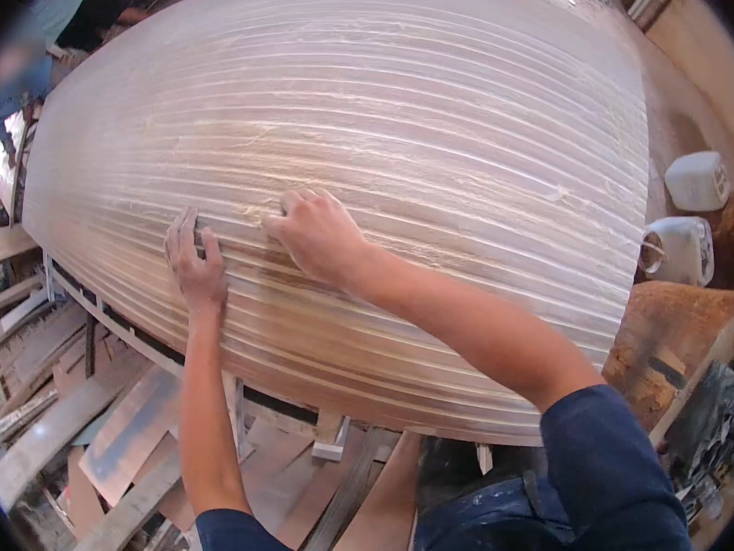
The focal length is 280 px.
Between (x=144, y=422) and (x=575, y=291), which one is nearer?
(x=575, y=291)

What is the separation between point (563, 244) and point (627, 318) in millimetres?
723

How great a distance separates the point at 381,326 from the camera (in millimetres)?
346

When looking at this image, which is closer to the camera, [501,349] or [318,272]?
[501,349]

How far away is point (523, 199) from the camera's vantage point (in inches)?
11.57

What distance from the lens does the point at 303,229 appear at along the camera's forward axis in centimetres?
26.2

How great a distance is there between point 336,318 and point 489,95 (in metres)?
0.348

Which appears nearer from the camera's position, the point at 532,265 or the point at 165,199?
the point at 532,265

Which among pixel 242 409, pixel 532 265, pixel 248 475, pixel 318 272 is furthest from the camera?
pixel 248 475

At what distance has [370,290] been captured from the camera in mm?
258

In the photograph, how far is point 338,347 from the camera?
1.168 feet

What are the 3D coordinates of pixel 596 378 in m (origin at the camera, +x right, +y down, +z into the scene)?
(0.214, 0.096, 0.185)

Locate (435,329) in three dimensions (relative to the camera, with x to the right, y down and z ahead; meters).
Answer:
(0.061, 0.048, 0.244)

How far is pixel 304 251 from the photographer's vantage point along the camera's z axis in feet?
0.883

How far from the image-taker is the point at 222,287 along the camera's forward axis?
0.350m

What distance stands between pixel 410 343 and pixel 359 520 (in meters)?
0.804

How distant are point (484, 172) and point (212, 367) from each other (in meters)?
0.410

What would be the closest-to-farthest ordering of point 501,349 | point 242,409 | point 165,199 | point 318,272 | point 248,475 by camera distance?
point 501,349 → point 318,272 → point 165,199 → point 242,409 → point 248,475

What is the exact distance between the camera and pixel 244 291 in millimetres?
367

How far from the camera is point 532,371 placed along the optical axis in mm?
208

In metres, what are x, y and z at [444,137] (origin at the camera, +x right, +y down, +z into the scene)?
(0.091, -0.163, 0.298)

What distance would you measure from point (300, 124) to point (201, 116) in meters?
0.185

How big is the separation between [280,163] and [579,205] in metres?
0.393
